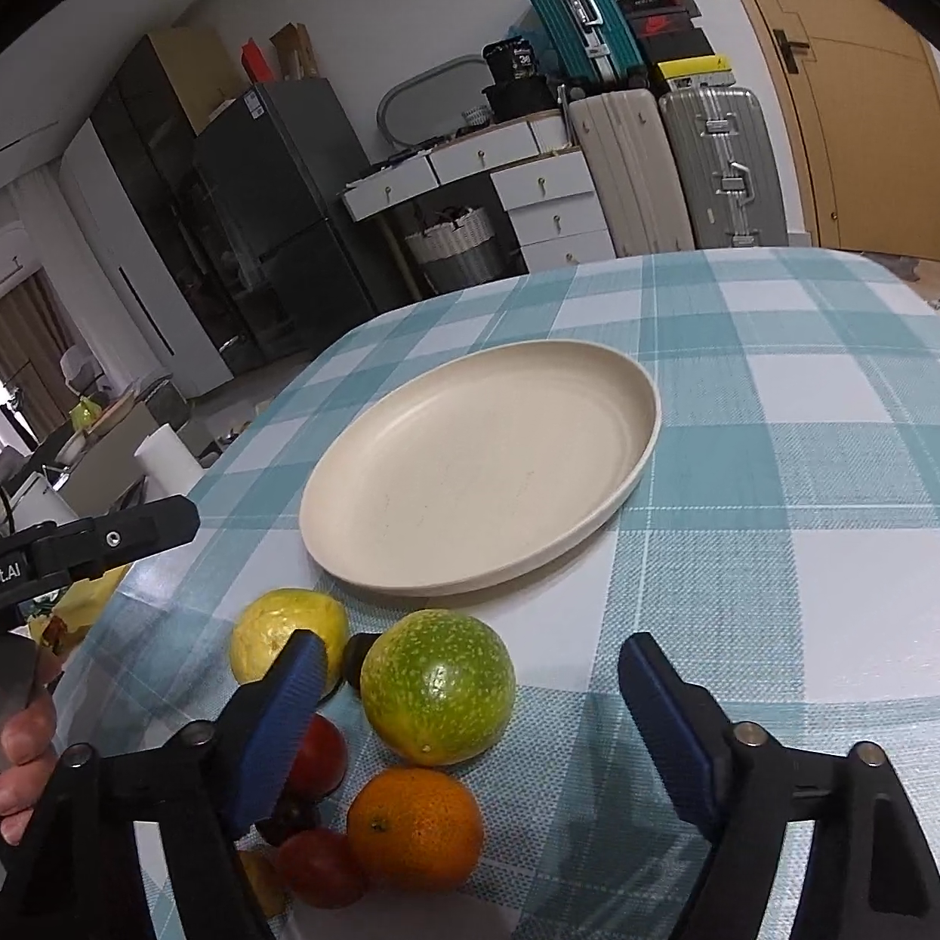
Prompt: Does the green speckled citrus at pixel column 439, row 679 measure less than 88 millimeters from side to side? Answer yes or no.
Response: yes

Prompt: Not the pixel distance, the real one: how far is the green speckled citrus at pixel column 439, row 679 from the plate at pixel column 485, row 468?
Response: 147 millimeters

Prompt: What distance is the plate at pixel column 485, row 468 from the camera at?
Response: 246 millimeters

